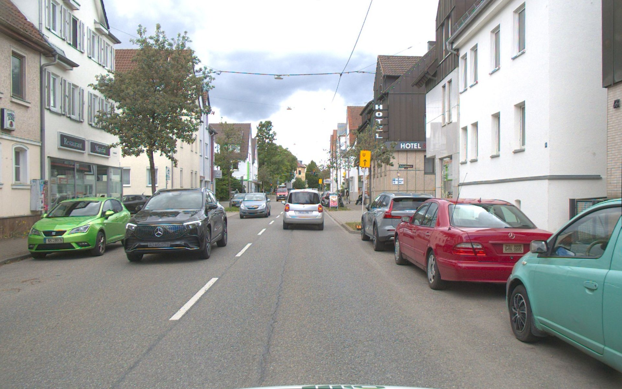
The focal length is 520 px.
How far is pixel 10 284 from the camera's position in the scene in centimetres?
947

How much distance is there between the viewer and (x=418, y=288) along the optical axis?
8620 millimetres

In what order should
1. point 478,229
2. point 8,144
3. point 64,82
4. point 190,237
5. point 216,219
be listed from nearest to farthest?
1. point 478,229
2. point 190,237
3. point 216,219
4. point 8,144
5. point 64,82

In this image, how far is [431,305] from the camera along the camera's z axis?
7.14 meters

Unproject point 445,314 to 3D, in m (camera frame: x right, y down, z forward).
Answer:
(1.64, 1.49, 6.64)

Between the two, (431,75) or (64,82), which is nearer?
(64,82)

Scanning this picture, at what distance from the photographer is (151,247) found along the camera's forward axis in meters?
11.8

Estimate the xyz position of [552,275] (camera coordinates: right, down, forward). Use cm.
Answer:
(222, 75, 493)

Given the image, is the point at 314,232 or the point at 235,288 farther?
the point at 314,232

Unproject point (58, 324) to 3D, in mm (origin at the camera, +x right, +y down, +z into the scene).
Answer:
(-3146, 1539, 6378)

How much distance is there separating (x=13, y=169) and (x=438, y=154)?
17681mm

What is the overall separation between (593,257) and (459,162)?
695 inches

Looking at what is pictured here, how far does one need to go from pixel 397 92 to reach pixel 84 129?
23126mm

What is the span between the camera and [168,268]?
10787 millimetres

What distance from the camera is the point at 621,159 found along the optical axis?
1072 centimetres

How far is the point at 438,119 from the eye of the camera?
985 inches

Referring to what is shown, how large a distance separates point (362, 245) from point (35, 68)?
12.9m

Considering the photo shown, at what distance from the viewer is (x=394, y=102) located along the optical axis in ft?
127

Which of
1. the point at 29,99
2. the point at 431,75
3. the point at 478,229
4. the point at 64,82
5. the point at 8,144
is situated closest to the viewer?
the point at 478,229

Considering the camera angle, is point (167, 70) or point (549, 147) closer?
point (549, 147)

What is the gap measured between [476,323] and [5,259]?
36.7ft

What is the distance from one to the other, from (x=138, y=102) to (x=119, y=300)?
1337cm

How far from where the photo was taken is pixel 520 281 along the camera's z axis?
18.7 ft
